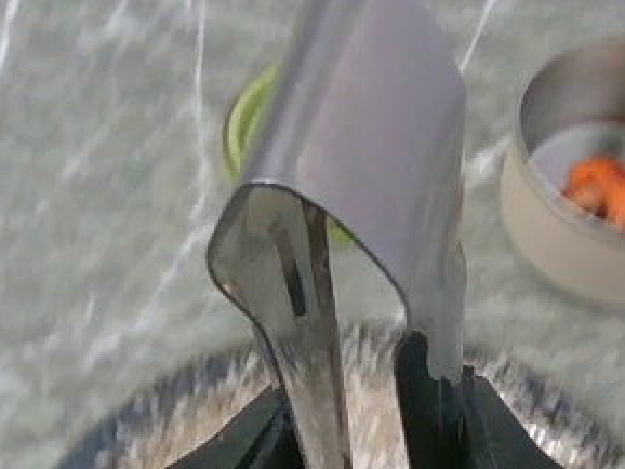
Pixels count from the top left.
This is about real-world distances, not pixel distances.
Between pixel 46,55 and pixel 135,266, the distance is 150 millimetres.
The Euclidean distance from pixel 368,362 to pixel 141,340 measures 105 millimetres.
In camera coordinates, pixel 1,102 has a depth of 472 millimetres.
